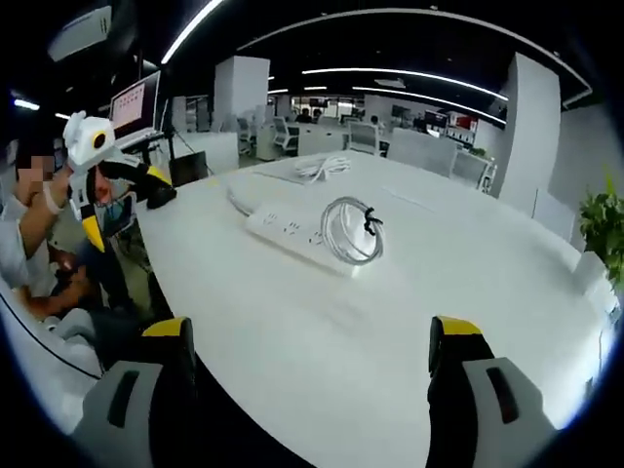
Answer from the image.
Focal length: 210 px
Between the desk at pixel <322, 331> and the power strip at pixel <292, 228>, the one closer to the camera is the desk.
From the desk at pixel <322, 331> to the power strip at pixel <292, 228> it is 164 millimetres.
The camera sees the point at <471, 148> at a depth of 3569 millimetres.
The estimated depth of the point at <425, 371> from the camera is 146 millimetres.
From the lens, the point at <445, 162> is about 1020 millimetres away.
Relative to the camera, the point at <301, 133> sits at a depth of 3020 millimetres.
